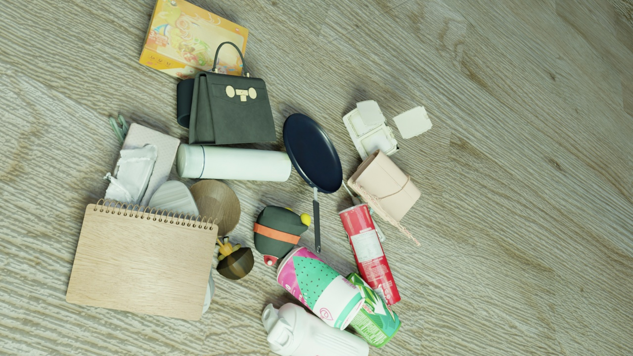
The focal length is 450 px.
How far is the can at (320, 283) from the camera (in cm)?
88.2
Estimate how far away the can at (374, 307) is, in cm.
94.7
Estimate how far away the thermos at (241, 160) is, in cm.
92.3
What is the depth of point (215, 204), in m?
0.87
